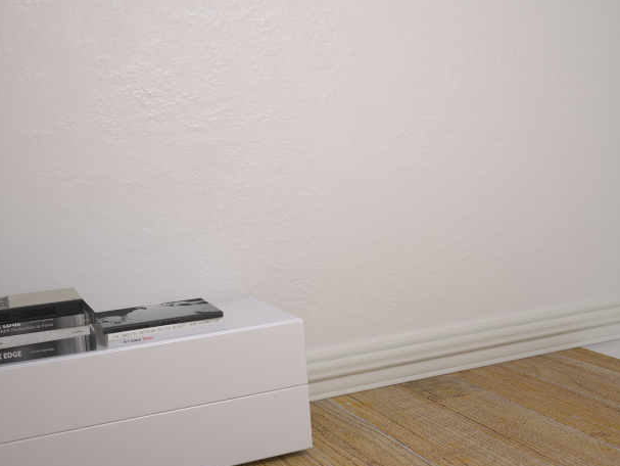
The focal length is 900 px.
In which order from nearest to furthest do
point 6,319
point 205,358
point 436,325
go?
point 6,319, point 205,358, point 436,325

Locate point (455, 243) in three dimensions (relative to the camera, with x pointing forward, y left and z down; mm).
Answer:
(3526, -569, 42)

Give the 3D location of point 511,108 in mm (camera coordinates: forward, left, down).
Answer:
(3576, -807, -497)

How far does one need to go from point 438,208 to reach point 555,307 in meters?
0.70

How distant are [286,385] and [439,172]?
116 cm

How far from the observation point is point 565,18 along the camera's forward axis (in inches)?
143

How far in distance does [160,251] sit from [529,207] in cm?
151

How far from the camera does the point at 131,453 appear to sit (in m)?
2.58

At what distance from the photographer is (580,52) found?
368cm

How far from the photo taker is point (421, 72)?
3.41 meters

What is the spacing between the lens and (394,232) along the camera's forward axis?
3.42 metres

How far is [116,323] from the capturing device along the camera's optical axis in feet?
8.62

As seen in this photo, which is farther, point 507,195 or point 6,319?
point 507,195

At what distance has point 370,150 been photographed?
336 cm

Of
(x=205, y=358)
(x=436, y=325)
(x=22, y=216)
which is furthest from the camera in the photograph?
(x=436, y=325)

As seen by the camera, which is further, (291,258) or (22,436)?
(291,258)

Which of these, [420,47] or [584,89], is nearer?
[420,47]

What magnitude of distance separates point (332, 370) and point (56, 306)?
1176 millimetres

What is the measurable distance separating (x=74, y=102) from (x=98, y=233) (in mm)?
432

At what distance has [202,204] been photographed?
3137 mm

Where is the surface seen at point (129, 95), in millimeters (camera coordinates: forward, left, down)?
(3015, 597, -455)

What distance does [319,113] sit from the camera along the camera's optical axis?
10.7 ft

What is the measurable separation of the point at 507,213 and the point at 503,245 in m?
0.13
